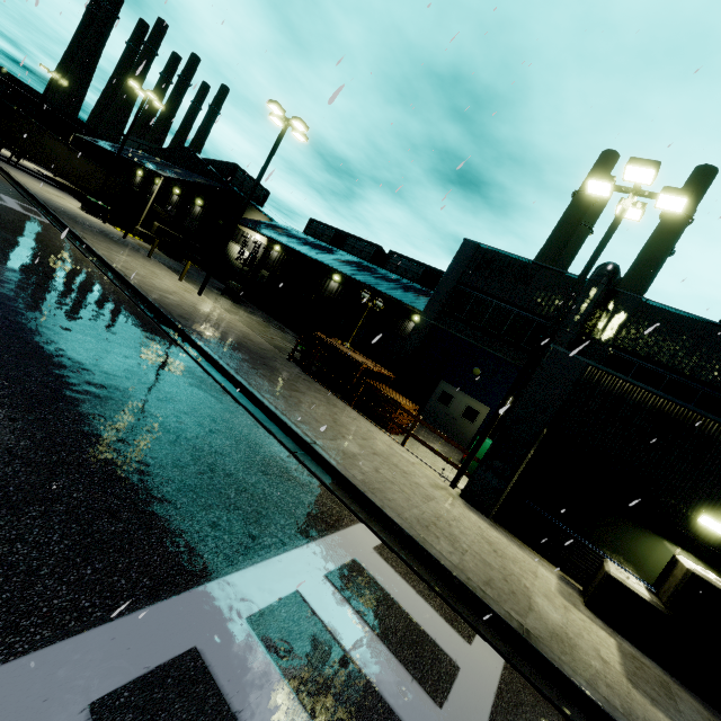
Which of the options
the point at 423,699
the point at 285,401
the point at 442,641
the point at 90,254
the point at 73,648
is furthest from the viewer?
the point at 90,254

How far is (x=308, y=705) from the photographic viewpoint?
3.19 meters

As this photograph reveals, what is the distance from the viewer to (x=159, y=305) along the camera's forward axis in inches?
484

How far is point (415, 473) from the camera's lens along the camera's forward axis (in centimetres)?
1016

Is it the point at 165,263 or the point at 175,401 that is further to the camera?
the point at 165,263

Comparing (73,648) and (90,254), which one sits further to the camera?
(90,254)

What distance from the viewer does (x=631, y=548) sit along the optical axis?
8.60 meters

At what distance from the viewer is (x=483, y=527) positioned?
29.6 feet

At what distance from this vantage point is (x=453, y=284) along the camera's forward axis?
2023cm

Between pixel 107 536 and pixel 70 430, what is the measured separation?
192 centimetres

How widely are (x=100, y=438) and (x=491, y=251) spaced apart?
1959cm

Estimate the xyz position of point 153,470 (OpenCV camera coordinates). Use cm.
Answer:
(-285, 151, 496)

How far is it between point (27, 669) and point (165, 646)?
0.90 meters

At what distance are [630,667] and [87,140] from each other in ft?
182

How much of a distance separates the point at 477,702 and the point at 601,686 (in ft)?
8.59

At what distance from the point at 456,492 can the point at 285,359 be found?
8541 mm

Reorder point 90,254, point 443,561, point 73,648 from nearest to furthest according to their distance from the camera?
1. point 73,648
2. point 443,561
3. point 90,254

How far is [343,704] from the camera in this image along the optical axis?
11.0ft

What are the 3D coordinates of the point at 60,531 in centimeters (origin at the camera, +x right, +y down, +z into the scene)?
(-289, 164, 347)

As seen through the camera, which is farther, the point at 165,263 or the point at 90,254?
the point at 165,263

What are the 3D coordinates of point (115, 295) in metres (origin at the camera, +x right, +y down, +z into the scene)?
(-7.96, -2.10, 11.71)

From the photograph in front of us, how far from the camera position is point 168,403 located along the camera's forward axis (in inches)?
272

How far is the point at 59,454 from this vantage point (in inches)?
171
